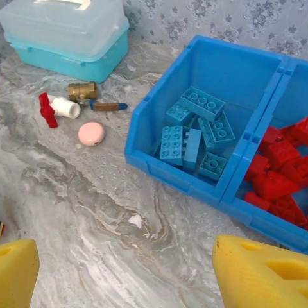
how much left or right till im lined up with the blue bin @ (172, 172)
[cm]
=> 7.1 cm right
